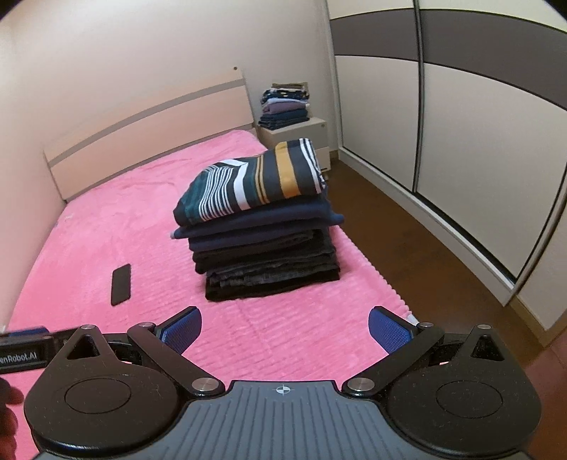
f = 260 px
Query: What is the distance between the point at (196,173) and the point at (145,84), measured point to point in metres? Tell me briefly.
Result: Around 0.83 m.
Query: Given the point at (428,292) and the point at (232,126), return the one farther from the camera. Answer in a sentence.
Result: The point at (232,126), it's more distant.
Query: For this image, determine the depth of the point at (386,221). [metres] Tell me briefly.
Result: Somewhere near 1.70 m.
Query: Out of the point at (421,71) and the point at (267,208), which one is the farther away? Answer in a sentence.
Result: The point at (421,71) lies farther out.
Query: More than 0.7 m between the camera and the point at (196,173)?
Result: yes
